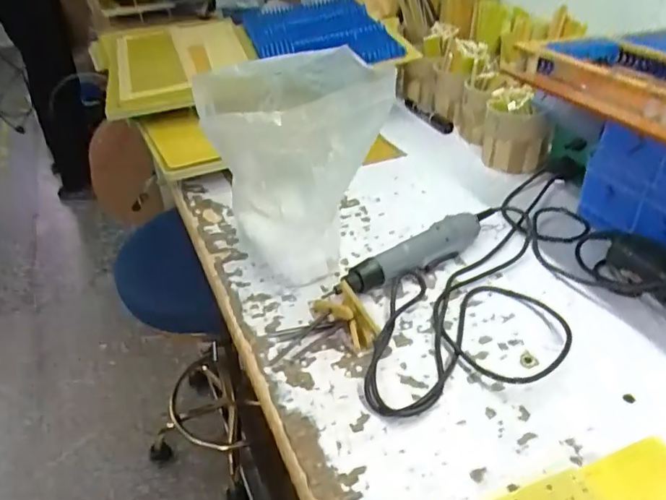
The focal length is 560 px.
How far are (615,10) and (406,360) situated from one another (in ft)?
2.72

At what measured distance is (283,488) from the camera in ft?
3.87

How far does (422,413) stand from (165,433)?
951mm

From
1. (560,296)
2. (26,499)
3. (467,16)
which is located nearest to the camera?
(560,296)

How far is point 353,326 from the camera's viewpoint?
0.55 m

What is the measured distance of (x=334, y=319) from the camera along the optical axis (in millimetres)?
555

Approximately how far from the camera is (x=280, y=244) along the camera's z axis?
0.62 metres

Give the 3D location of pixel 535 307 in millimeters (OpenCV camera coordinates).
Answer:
(212, 60, 582)

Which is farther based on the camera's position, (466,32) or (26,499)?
(26,499)

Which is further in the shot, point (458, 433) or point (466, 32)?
point (466, 32)

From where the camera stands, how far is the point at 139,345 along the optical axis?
157.8 cm

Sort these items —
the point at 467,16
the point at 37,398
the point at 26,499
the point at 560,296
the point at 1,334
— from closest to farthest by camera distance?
1. the point at 560,296
2. the point at 467,16
3. the point at 26,499
4. the point at 37,398
5. the point at 1,334

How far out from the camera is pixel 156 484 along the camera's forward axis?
1255 mm

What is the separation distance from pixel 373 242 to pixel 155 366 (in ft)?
3.46

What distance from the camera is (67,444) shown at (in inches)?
52.55

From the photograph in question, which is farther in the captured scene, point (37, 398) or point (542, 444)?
point (37, 398)

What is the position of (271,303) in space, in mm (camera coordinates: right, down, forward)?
(-67, 58, 605)

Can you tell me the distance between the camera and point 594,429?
1.540ft

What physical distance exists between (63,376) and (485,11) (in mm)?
1378

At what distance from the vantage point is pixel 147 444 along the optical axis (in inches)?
50.12

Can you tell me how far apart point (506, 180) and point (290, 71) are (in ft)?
1.29

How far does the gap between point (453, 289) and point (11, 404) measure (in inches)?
52.79

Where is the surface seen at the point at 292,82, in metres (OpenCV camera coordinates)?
(-0.043, -0.176, 0.584)
